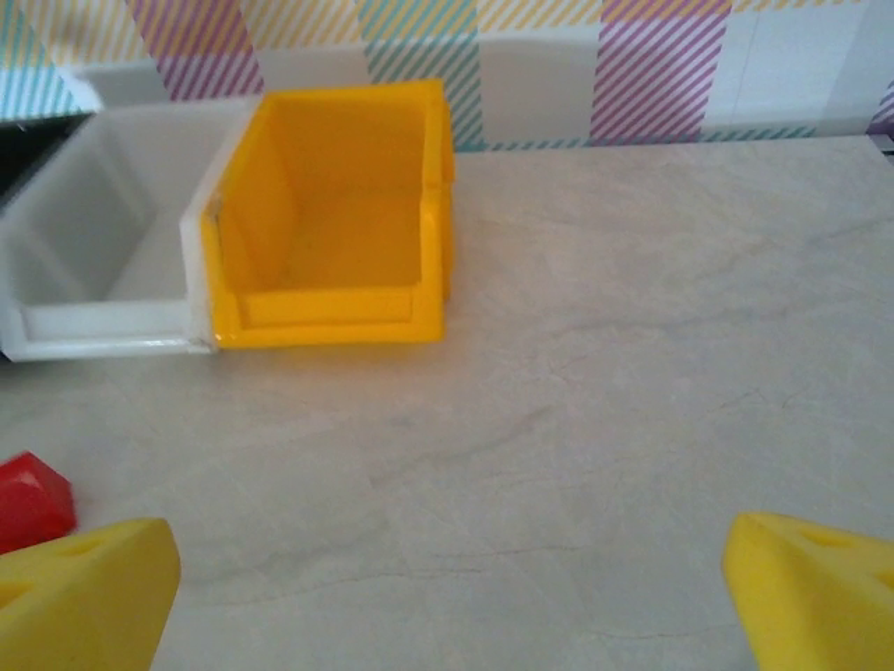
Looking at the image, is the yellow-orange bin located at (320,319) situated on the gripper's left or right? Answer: left
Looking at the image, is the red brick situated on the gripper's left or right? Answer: left
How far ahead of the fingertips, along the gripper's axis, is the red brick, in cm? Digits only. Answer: 11.7
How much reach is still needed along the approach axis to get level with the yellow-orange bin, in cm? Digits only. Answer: 18.7
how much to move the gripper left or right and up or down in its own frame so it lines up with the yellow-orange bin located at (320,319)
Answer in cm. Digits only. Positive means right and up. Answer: -6.4, -4.3
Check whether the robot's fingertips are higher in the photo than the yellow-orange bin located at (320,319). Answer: no
